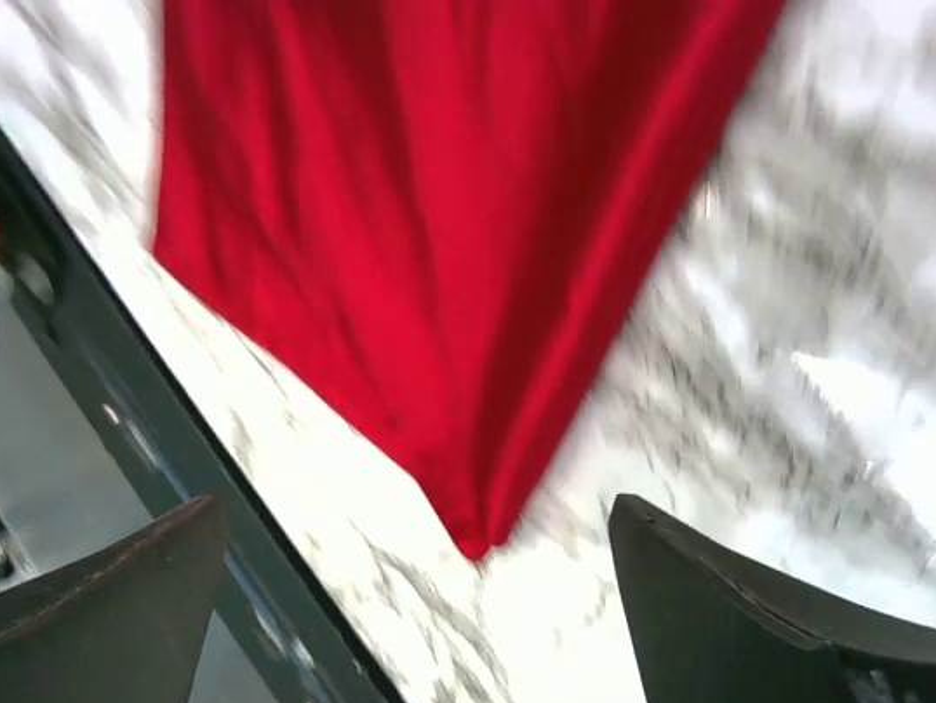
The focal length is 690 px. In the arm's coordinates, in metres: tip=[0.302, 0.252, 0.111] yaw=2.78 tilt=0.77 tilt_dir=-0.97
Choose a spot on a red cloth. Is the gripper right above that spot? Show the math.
Red cloth: pixel (425, 195)
Going straight down, the gripper lands at: (610, 376)
Error right in the picture ≈ -0.069 m
Error up in the picture ≈ 0.050 m
Picture right, in the arm's axes = (cos(yaw), sin(yaw)) = (cos(2.78), sin(2.78)) = (-0.935, 0.354)
Picture up, in the arm's axes = (-sin(yaw), cos(yaw)) = (-0.354, -0.935)
Move = error right * picture right + error up * picture up = -0.069 * (-0.935, 0.354) + 0.050 * (-0.354, -0.935) = (0.047, -0.071) m
New position = tip + move = (0.302, 0.252) + (0.047, -0.071) = (0.349, 0.181) m
Length of the move = sqrt(0.047^2 + (-0.071)^2) = 0.085 m
Lined up (within 0.02 m)? 0.085 >= 0.02, so no
